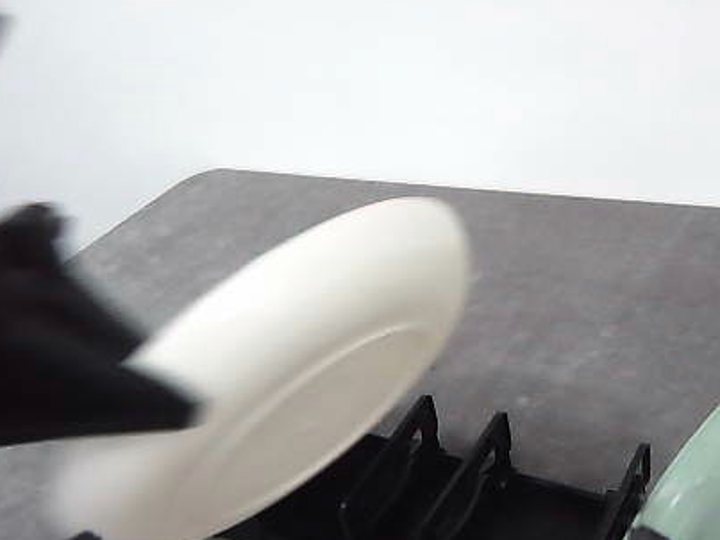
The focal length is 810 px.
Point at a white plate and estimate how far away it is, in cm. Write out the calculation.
Pixel: (301, 351)
Opposite edges: (65, 530), (464, 231)
Span in the image = √((464 - 65)² + (530 - 231)²) = 499 px
Physical span ≈ 19.6 cm
Distance from the camera = focal length · physical span / span in the image = 810 · 19.6 / 499 = 31.8 cm
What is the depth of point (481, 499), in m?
0.522
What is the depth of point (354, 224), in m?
0.301
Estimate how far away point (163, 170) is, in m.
1.190
